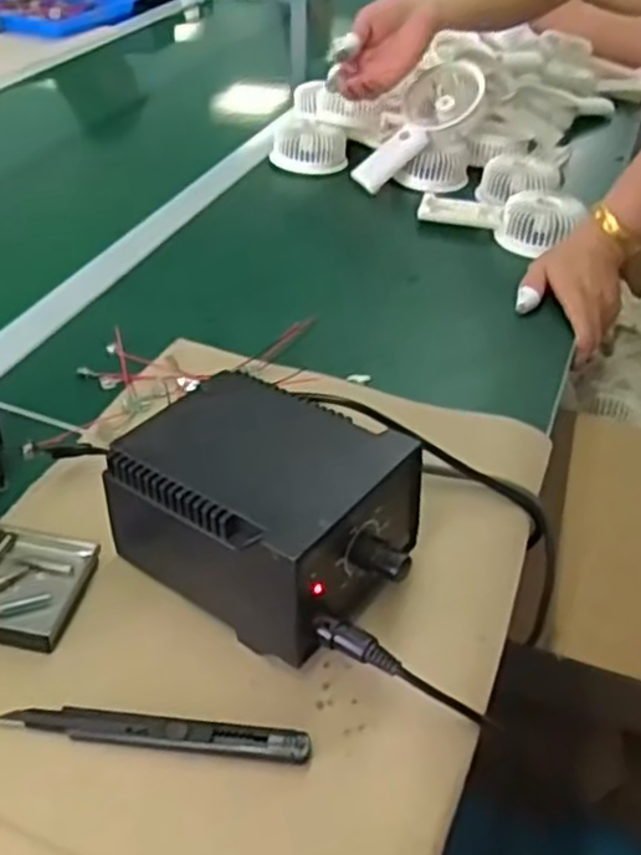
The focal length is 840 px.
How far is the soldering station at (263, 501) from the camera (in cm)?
46.9
